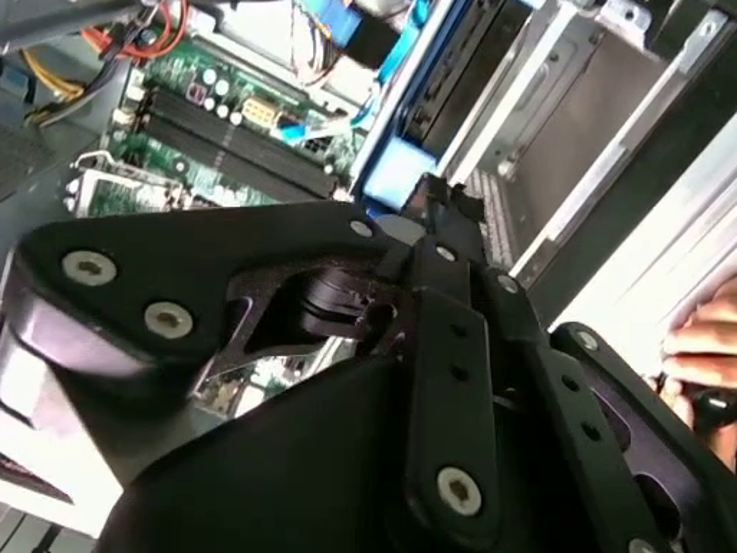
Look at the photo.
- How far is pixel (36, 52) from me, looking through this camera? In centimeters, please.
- 36.9 cm
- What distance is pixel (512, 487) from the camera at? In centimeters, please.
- 7.8 cm
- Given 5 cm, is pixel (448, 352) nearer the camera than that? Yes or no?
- no
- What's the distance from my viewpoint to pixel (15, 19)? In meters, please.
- 0.231 m
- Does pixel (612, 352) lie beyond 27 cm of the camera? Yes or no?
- no
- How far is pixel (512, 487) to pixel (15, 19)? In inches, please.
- 10.2 in
